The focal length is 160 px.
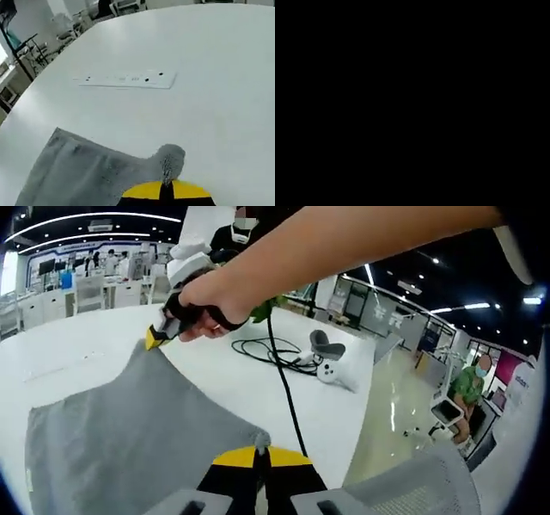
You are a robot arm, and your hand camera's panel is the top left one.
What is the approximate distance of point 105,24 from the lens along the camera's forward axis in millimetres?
896

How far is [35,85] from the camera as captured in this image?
0.675m

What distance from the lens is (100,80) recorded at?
0.443 metres

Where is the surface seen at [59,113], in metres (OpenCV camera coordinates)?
(-0.218, 0.027, 0.416)

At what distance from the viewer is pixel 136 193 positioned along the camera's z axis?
0.090 m

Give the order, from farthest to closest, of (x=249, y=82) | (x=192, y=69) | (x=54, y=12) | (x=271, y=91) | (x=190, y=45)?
(x=54, y=12), (x=190, y=45), (x=192, y=69), (x=249, y=82), (x=271, y=91)

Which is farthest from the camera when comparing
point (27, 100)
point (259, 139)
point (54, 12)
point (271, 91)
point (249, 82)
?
point (54, 12)

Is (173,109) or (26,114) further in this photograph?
(26,114)

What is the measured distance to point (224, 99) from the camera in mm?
254

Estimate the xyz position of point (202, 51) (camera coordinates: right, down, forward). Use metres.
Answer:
(0.158, -0.131, 0.371)

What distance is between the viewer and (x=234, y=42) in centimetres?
35.6

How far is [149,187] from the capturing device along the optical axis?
0.097 metres

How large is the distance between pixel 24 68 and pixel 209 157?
6.784 ft

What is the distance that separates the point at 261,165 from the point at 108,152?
239 mm

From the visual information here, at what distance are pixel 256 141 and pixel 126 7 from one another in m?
2.801

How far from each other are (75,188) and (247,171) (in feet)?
0.887

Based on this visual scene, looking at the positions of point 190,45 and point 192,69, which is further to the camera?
point 190,45

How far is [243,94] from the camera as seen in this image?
0.243 m

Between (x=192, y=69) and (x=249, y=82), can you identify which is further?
(x=192, y=69)

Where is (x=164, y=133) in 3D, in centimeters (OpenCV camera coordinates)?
(4.2, 4.9, 25.6)

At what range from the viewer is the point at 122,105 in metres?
0.339

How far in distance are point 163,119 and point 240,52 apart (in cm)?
25.6

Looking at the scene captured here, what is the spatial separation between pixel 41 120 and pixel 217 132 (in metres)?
0.463
